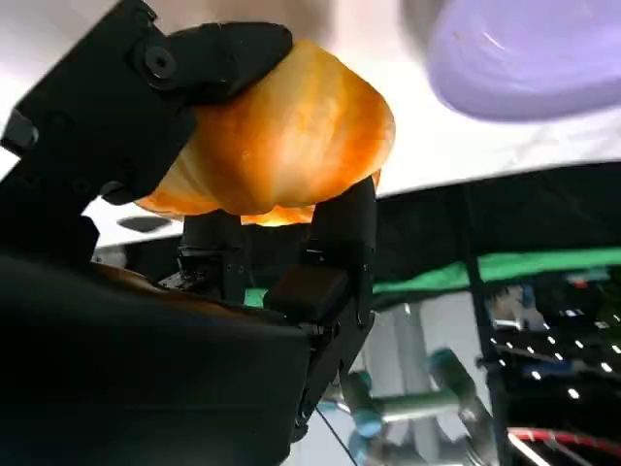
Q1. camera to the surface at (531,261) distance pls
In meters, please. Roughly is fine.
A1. Close to 0.75 m.

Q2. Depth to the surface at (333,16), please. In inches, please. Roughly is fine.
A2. I'd estimate 6 in.

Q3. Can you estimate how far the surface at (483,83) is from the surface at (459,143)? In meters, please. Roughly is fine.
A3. Approximately 0.13 m.

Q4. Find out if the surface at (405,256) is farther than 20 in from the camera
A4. yep

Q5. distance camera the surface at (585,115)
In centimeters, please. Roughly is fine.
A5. I'd estimate 22 cm.

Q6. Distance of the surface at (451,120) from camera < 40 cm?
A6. yep

